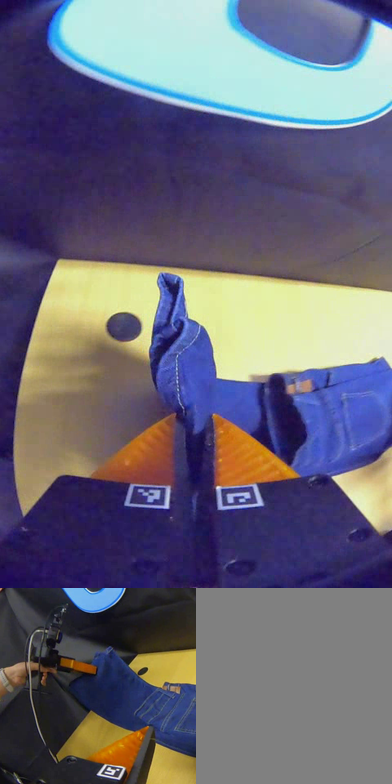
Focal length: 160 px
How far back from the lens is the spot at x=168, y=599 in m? 0.366m
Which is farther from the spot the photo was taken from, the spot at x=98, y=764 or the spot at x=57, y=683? the spot at x=57, y=683
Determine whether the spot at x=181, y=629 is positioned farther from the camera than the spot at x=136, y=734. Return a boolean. true
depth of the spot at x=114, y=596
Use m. 0.463m
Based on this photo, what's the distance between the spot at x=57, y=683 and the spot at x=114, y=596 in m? 0.679m
